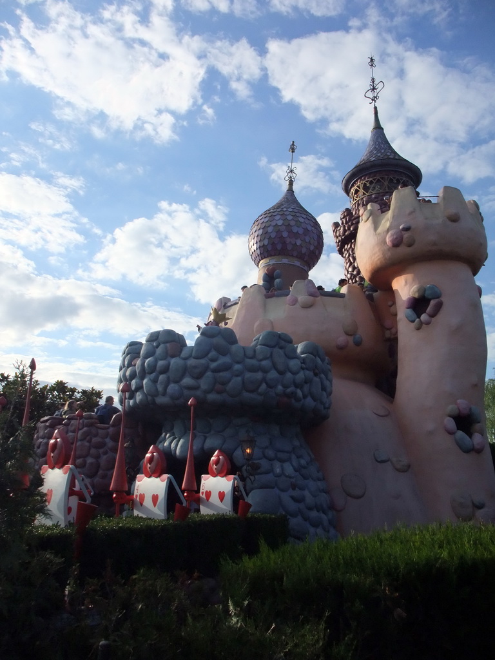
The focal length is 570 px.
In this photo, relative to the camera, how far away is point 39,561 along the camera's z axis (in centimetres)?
400

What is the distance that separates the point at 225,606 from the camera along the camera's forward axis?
12.4 feet

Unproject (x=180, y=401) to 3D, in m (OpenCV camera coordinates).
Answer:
(-0.97, 1.02, 8.20)

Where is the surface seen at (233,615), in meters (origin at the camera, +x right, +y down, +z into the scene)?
(-0.08, 1.73, 3.48)

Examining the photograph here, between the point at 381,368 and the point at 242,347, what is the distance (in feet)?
11.8

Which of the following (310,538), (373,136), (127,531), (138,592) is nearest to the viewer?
(138,592)

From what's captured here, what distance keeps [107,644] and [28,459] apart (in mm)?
1167

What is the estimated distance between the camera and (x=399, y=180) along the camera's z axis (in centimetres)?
1287

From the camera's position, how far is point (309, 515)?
8.06 metres

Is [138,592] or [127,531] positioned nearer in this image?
[138,592]

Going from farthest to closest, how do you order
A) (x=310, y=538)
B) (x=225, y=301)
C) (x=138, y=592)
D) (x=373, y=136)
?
(x=373, y=136)
(x=225, y=301)
(x=310, y=538)
(x=138, y=592)

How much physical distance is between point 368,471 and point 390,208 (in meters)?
4.56

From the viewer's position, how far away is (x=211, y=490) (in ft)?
24.7

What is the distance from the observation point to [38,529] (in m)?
4.74

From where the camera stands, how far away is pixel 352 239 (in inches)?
516

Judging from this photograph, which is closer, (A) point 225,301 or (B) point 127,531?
(B) point 127,531

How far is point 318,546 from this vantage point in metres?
4.31

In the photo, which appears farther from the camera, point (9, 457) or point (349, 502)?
point (349, 502)

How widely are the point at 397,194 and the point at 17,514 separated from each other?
28.1 ft

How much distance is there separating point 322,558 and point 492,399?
60.4ft

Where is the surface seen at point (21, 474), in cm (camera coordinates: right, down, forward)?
(-136, 87, 343)

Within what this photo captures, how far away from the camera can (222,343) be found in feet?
27.1

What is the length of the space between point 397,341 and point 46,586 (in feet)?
26.1
